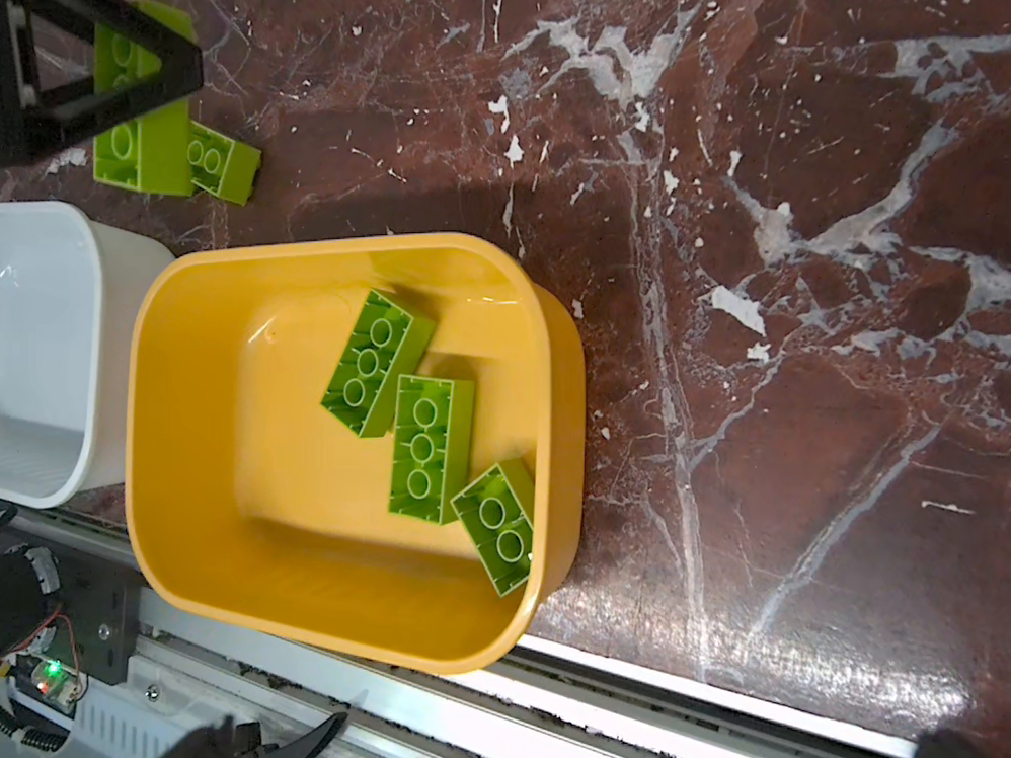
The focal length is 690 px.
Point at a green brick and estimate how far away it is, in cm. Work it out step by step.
Location: (388, 332)
Edges: (349, 427), (403, 306)
Apparent span = √((403 − 349)² + (427 − 306)²) = 133 px
Actual span ≈ 6.3 cm
Depth = focal length × actual span / apparent span = 690 × 6.3 / 133 = 32.7 cm
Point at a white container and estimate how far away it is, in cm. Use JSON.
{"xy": [16, 286], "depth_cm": 51.5}
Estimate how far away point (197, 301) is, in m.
0.362
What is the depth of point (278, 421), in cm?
39.4
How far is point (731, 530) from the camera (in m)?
0.288
